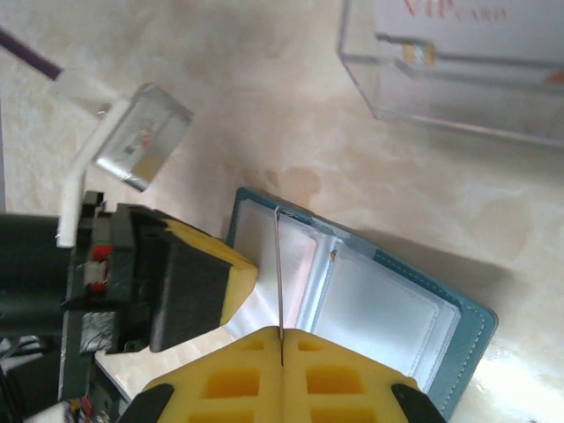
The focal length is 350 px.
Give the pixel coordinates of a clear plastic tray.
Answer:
(458, 84)

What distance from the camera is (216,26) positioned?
22.2cm

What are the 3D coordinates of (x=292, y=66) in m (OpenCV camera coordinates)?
(0.006, -0.083, 0.192)

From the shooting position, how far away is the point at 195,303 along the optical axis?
6.90 inches

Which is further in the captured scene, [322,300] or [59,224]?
[322,300]

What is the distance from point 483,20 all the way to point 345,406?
11.5cm

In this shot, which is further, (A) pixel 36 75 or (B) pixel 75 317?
(A) pixel 36 75

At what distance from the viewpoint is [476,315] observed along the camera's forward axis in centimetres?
13.8

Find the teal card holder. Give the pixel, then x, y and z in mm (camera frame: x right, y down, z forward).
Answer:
[469, 324], at (76, 44, 139)

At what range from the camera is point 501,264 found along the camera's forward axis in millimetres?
144

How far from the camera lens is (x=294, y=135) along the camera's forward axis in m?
0.197

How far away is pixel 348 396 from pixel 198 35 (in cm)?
24.0

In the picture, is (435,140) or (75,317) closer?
(75,317)

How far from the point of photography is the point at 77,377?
0.452 feet

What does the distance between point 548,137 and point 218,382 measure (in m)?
0.142

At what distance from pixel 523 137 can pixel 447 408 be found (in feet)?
0.386

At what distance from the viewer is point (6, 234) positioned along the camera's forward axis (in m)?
0.144

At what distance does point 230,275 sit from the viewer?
0.182 meters

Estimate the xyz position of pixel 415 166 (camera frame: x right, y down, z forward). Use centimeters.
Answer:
(6.1, -2.2, 15.9)
